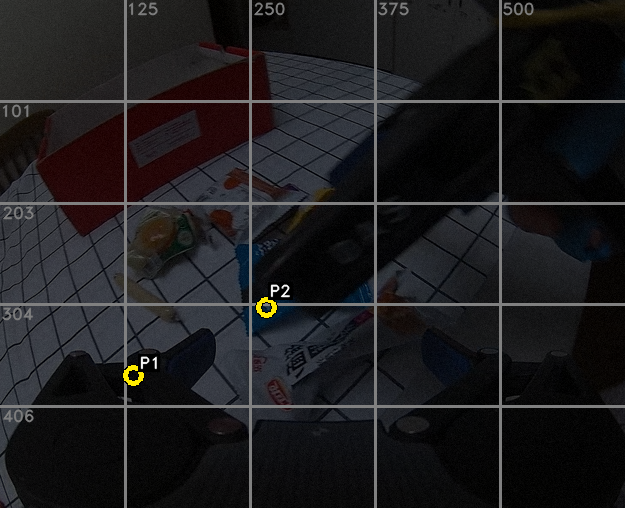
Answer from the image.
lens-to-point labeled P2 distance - 213 mm
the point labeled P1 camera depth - 78 mm
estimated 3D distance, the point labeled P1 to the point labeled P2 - 136 mm
